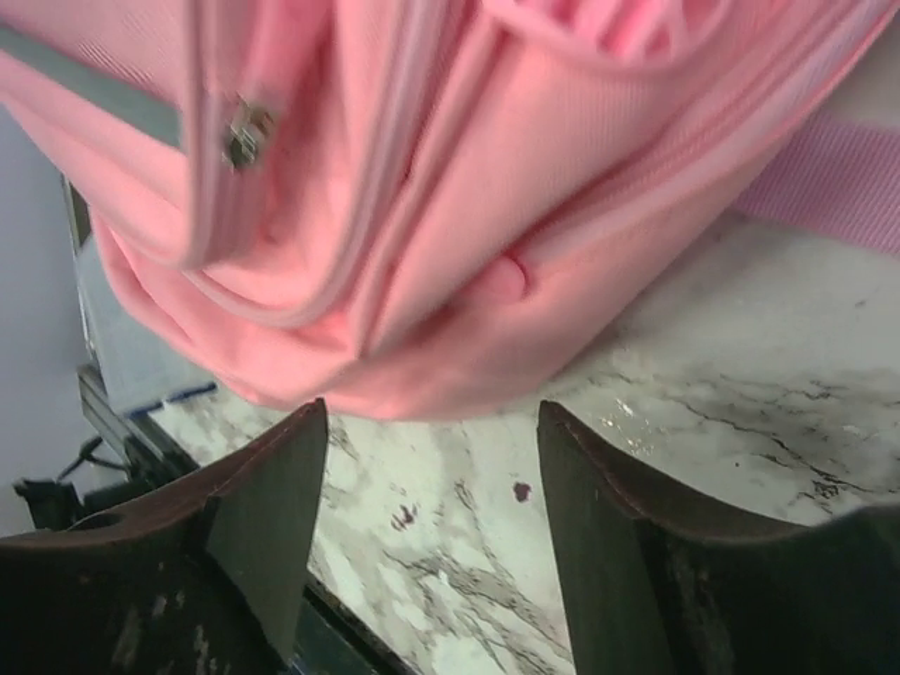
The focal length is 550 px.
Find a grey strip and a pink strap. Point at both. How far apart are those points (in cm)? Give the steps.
Grey strip: pixel (151, 116), depth ≈ 12.8 cm
Pink strap: pixel (833, 182), depth ≈ 13.0 cm
Offset in the image plane ≈ 16.2 cm
Depth offset = 13.0 - 12.8 = 0.2 cm
Distance = sqrt(offset in the image plane^2 + depth offset^2) = sqrt(16.2^2 + 0.2^2) = 16.2 cm
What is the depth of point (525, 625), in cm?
23.0
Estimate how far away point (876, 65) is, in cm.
12.2
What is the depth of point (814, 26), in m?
0.099
